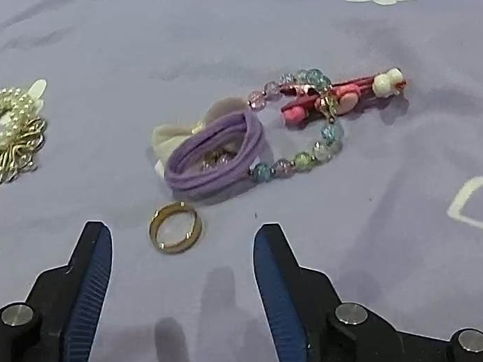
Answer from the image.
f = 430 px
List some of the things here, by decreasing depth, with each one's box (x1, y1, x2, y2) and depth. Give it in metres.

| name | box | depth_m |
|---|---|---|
| colorful bead bracelet | [165, 68, 407, 199] | 0.192 |
| purple scrunchie | [164, 110, 264, 199] | 0.191 |
| red hair clip | [281, 68, 407, 126] | 0.178 |

